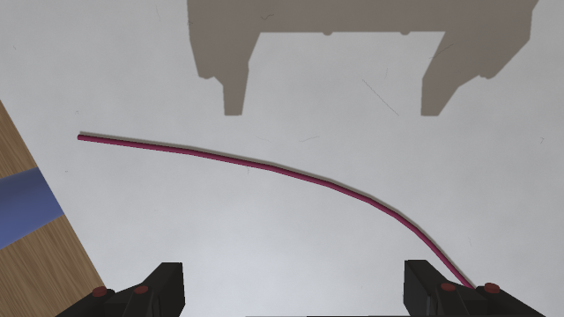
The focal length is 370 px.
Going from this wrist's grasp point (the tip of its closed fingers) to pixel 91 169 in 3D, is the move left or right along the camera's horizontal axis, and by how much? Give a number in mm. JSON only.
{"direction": "left", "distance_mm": 136}

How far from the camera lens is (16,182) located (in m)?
0.515

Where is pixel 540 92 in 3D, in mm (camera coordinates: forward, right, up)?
(227, 161, 41)

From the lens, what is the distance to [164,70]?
235 mm

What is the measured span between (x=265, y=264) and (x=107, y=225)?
115mm

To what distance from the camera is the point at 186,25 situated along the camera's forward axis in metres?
0.229

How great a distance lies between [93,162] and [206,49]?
0.359ft

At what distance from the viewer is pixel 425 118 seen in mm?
234

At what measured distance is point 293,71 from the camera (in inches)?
9.12

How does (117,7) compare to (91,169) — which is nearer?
(117,7)

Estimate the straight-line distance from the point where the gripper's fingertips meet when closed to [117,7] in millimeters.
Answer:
196

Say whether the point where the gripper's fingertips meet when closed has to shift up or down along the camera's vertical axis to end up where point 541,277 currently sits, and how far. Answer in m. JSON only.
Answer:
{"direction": "down", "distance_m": 0.028}

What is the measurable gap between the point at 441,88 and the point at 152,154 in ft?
0.630

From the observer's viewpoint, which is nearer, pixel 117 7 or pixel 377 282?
pixel 117 7

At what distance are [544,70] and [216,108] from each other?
205 mm

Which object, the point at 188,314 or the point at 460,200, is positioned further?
the point at 188,314

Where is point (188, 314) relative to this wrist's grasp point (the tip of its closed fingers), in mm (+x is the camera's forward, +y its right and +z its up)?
(112, -74, -62)

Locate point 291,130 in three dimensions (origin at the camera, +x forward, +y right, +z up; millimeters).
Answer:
(239, 6, 18)

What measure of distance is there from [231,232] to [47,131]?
0.466 feet

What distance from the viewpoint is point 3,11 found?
0.763 ft

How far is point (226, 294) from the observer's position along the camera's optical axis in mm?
265

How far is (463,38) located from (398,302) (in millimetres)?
182

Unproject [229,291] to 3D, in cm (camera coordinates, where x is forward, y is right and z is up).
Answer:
(26.5, -3.8, -9.7)

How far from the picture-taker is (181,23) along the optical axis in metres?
0.229

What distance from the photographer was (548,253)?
0.813 feet
